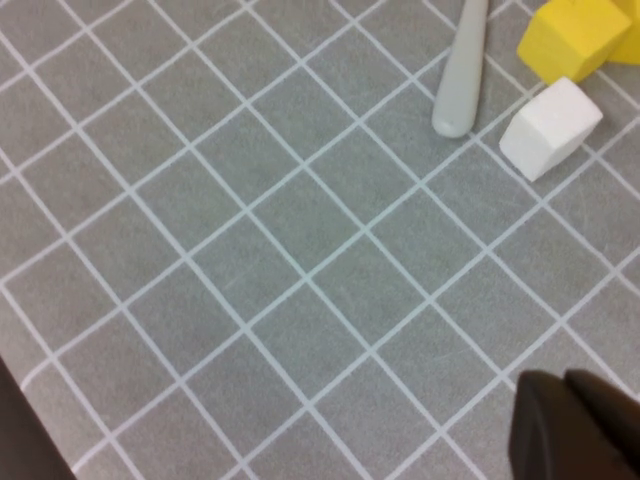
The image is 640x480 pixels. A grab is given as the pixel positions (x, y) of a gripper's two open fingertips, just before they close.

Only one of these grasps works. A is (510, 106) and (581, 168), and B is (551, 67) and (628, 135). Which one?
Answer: A

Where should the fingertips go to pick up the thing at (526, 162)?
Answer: [[477, 109], [606, 172]]

